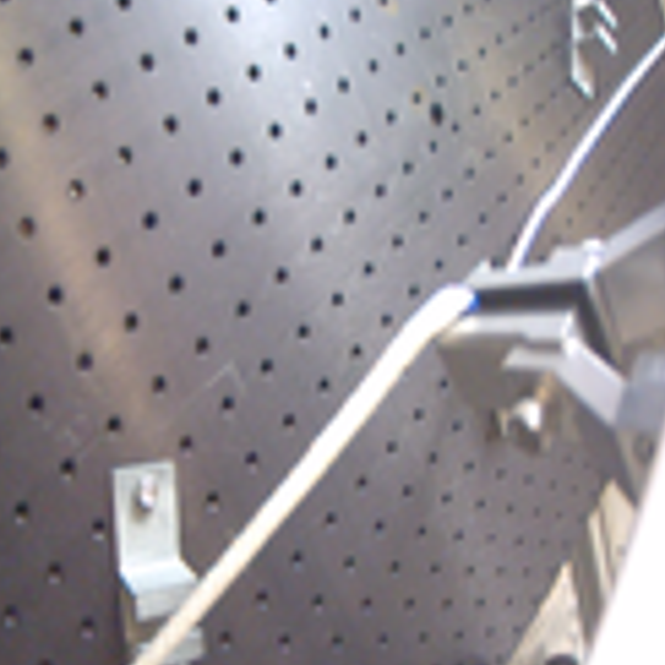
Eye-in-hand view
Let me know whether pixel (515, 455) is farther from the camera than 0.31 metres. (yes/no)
Yes
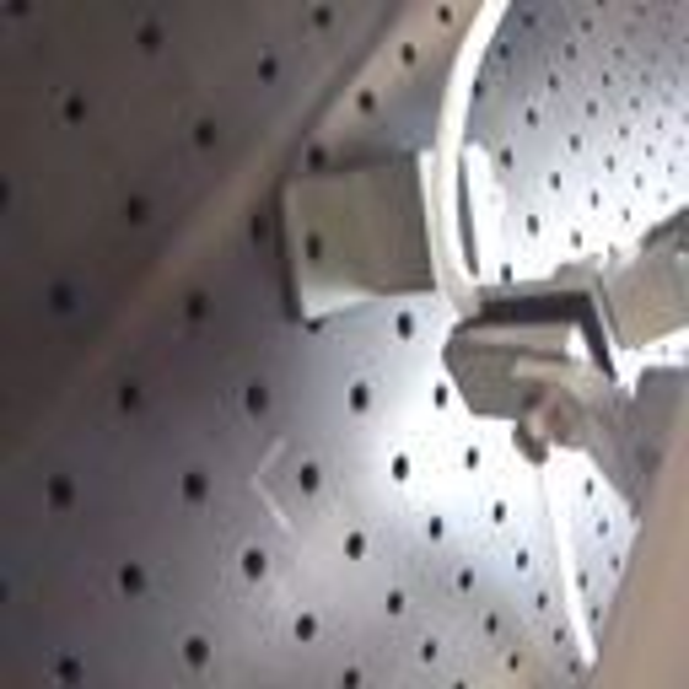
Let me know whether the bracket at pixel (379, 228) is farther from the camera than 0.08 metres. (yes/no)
Yes
